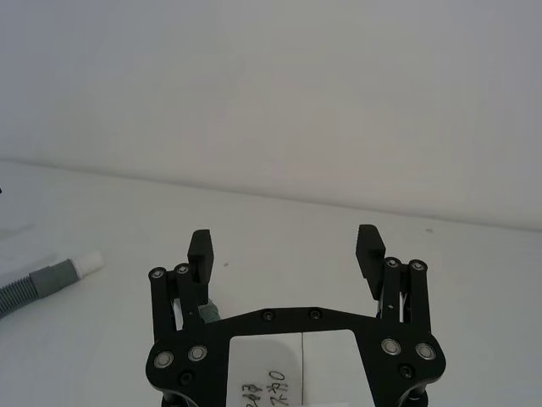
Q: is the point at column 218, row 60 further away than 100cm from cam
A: No.
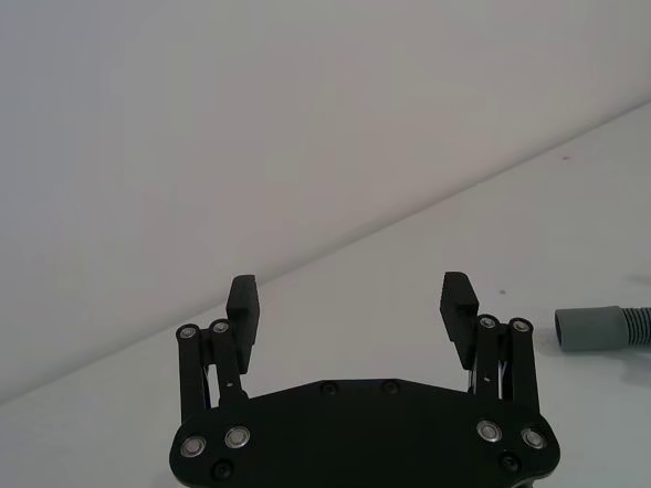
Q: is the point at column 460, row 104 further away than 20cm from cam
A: Yes.
